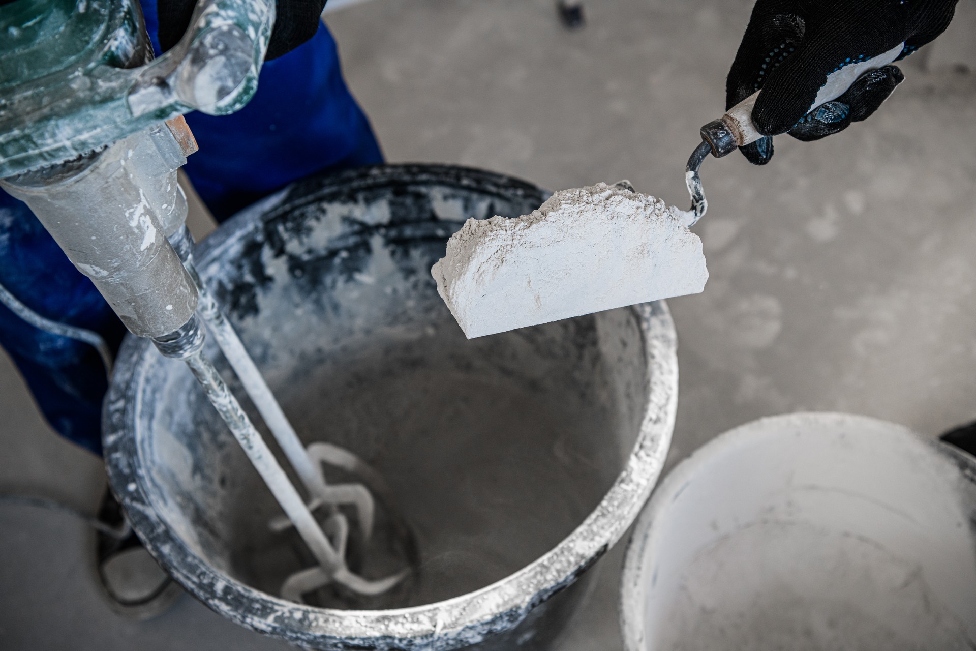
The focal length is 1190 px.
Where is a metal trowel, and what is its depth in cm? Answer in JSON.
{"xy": [596, 239], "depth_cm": 66.8}
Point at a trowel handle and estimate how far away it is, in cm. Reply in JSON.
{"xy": [743, 111], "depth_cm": 67.2}
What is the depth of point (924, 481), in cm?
75.7
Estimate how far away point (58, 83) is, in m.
0.557
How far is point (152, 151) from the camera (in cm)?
63.7
